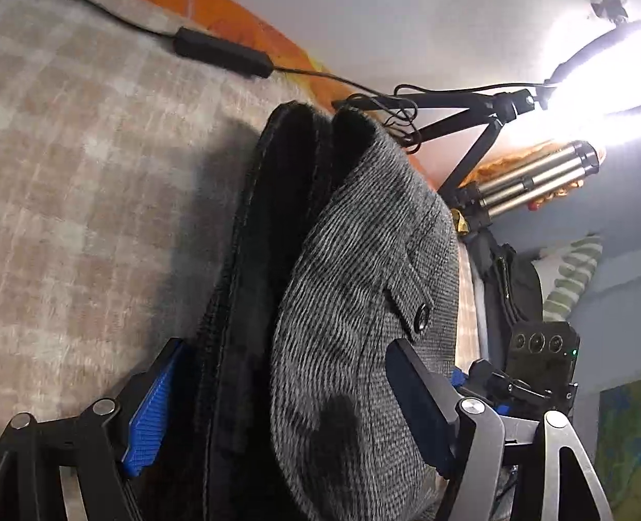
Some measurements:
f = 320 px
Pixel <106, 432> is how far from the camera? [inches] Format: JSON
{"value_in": 2.3}

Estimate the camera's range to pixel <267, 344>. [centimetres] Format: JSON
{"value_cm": 9.9}

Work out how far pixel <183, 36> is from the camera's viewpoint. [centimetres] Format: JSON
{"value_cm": 14.1}

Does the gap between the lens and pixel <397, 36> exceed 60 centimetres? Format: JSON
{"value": false}

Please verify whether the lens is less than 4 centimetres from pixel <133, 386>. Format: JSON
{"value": false}

